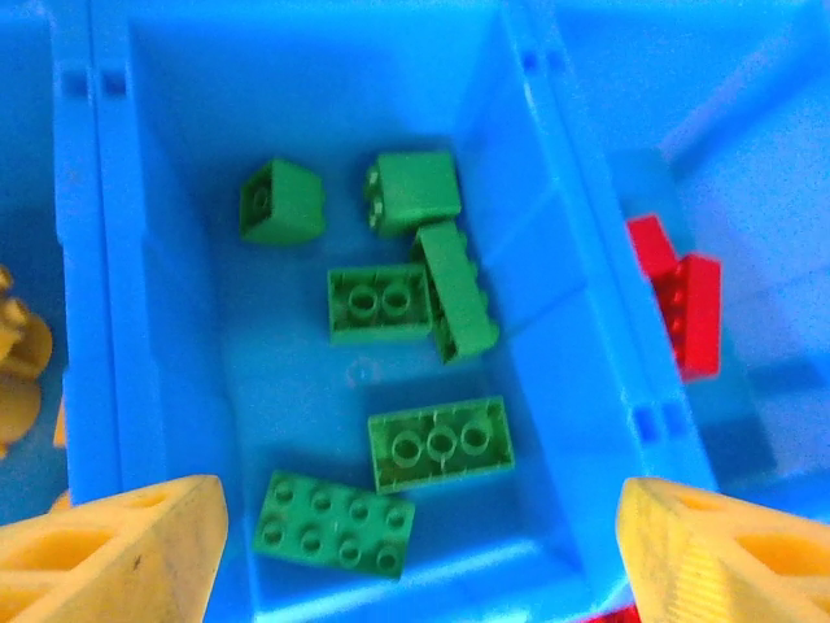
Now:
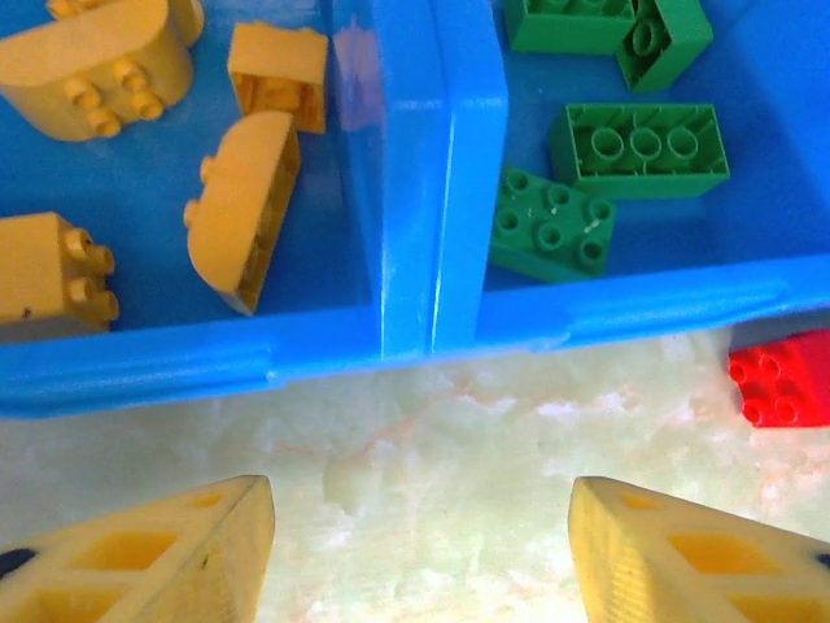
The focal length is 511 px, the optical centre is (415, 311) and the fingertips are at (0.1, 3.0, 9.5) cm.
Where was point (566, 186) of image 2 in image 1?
[369, 494]
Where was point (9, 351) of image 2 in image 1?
out of view
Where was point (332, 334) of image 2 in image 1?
out of view
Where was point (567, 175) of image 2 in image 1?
[371, 482]
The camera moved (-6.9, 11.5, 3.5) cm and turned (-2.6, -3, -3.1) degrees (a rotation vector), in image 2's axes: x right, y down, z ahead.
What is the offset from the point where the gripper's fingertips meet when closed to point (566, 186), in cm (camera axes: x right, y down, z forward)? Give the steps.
Match in image 1: (369, 494)
Lens distortion: small
With the camera's turn undone = (369, 494) rotated by (2.6, 3, 3.1) degrees = (387, 466)
Shift in y = 466 - 186 = 280 px
Pixels from centre = 466 - 311 = 155 px
Depth = (focal length · move down - pixels from centre · move ahead) / shift = (511 · 11.5 - 155 · 3.5) / 280 = (5876.5 - 542.5) / 280 = 5334 / 280 = 19.1 cm
Right of the camera = (x - centre x) · depth / focal length = (566 - 415) · 19.1 / 511 = 5.6 cm
Down from the camera = (y - centre y) · depth / focal length = (186 - 311) · 19.1 / 511 = -4.7 cm
From the fingertips = (right, down, depth) - fingertips = (5.6, -4.7, 19.1) - (0.1, 3.0, 9.5) = (5.5, -7.7, 9.6) cm
Between the fingers? no
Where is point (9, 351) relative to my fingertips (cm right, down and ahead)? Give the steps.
Match in image 1: out of view, so can't triangulate
Estimated depth ≈ 12.0 cm
Right of the camera = (x - centre x) · depth / focal length = (9 - 415) · 12.0 / 511 = -9.5 cm
Down from the camera = (y - centre y) · depth / focal length = (351 - 311) · 12.0 / 511 = 0.9 cm
From the fingertips = (right, down, depth) - fingertips = (-9.5, 0.9, 12.0) - (0.1, 3.0, 9.5) = (-9.6, -2.1, 2.5) cm
Between the fingers? no
